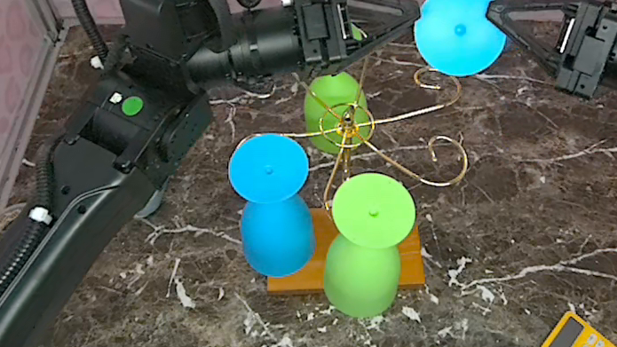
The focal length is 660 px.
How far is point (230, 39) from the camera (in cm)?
51.8
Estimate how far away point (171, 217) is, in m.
0.977
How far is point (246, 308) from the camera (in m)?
0.893
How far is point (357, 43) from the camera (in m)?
0.512
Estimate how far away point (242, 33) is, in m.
0.521
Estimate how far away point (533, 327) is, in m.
0.875
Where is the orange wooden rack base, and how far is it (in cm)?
(411, 258), 91.8 cm
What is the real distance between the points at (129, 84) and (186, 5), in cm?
8.2
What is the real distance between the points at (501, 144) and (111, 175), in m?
0.732
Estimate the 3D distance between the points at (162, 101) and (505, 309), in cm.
61.2
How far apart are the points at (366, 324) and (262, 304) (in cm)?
14.2
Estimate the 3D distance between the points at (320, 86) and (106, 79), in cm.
32.3
